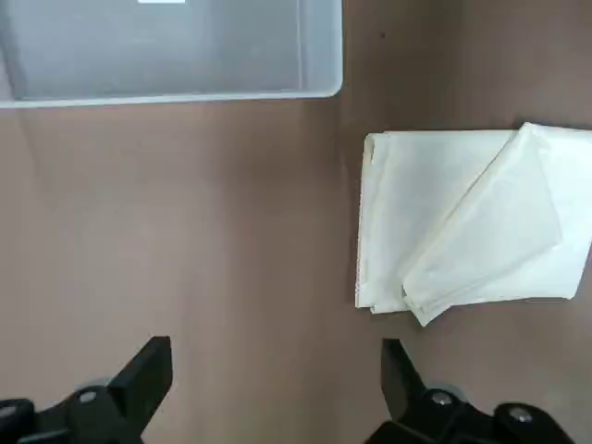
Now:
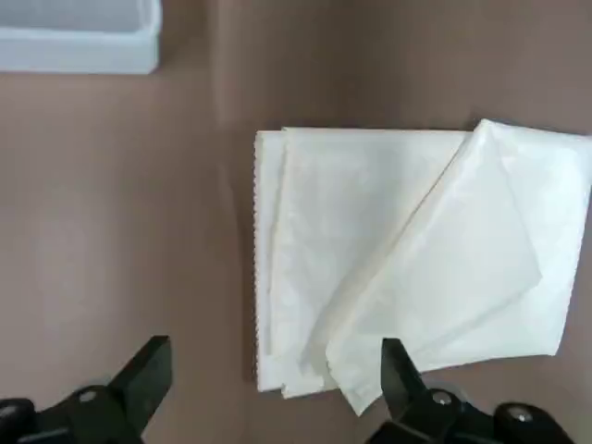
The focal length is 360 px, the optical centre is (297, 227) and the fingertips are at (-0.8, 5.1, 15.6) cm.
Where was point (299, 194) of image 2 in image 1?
[393, 177]
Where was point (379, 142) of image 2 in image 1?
[449, 140]
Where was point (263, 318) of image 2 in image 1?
[362, 258]
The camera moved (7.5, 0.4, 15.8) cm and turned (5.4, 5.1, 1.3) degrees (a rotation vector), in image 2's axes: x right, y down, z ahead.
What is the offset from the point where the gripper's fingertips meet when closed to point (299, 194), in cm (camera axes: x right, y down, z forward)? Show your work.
In image 1: (393, 177)
Lens distortion: small
With the camera's turn undone = (393, 177) rotated by (-5.4, -5.1, -1.3) degrees = (358, 210)
Disparity in x = 358 - 299 = 59 px
Pixels from centre = 358 - 297 = 61 px
Depth = (focal length × move right - pixels from centre × move ahead) / disparity = (360 × 7.5 - 61 × 15.8) / 59 = (2700 - 963.8) / 59 = 1736.2 / 59 = 29.4 cm
Right of the camera = (x - centre x) × depth / focal length = (299 - 297) × 29.4 / 360 = 0.2 cm
Down from the camera = (y - centre y) × depth / focal length = (194 - 227) × 29.4 / 360 = -2.7 cm
From the fingertips = (right, down, depth) - fingertips = (0.2, -2.7, 29.4) - (-0.8, 5.1, 15.6) = (1.0, -7.8, 13.8) cm
Is that point where the fingertips would close? no
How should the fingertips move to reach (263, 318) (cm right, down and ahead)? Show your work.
In image 1: (362, 258)
Lens distortion: small
With the camera's turn undone = (362, 258) rotated by (-5.4, -5.1, -1.3) degrees = (331, 291)
Disparity in x = 331 - 263 = 68 px
Pixels from centre = 331 - 297 = 34 px
Depth = (focal length × move right - pixels from centre × move ahead) / disparity = (360 × 7.5 - 34 × 15.8) / 68 = (2700 - 537.2) / 68 = 2162.8 / 68 = 31.8 cm
Right of the camera = (x - centre x) × depth / focal length = (263 - 297) × 31.8 / 360 = -3.0 cm
Down from the camera = (y - centre y) × depth / focal length = (318 - 227) × 31.8 / 360 = 8.0 cm
From the fingertips = (right, down, depth) - fingertips = (-3.0, 8.0, 31.8) - (-0.8, 5.1, 15.6) = (-2.2, 2.9, 16.2) cm
Is that point where the fingertips would close? no
